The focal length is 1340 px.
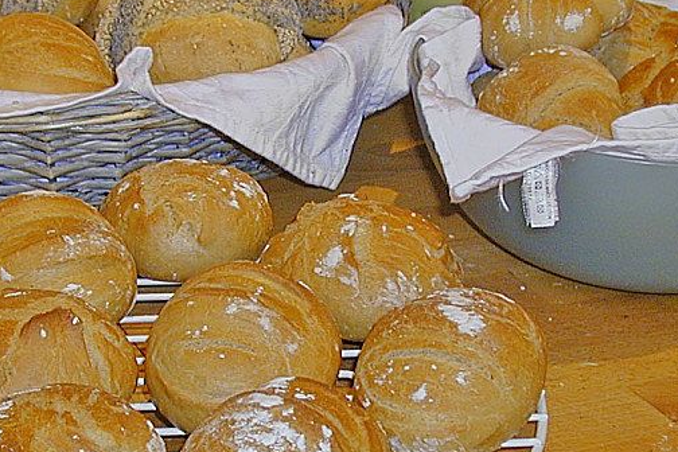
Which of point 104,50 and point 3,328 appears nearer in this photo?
point 3,328

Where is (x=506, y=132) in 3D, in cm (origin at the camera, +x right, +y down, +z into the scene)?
(12, -7, 95)

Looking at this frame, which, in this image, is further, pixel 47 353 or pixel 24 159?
pixel 24 159

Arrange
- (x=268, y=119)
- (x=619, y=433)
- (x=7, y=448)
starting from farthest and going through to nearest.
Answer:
(x=268, y=119) → (x=619, y=433) → (x=7, y=448)

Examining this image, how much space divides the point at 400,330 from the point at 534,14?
1.24 ft

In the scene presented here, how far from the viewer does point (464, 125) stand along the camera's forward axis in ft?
3.20

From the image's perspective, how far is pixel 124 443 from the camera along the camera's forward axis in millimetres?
705

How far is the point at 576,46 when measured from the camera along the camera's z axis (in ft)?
3.52

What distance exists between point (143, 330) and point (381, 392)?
22cm

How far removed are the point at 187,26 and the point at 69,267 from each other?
277 mm

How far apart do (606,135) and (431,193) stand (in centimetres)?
24

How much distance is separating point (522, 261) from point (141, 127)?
0.32 metres

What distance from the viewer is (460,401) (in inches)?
30.0

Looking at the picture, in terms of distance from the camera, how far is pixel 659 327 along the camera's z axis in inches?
39.1

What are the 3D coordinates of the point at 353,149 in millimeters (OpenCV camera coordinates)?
(13, -71, 1261)

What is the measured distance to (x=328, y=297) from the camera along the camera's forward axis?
87 centimetres

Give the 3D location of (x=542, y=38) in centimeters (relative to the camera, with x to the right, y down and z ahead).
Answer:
(16, -15, 107)

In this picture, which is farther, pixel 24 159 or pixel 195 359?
pixel 24 159

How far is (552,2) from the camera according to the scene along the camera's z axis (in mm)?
1068

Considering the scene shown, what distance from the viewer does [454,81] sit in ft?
3.53

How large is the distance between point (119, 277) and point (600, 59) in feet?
1.55

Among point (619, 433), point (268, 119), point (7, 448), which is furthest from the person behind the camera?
point (268, 119)

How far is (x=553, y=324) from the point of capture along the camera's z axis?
3.24 ft
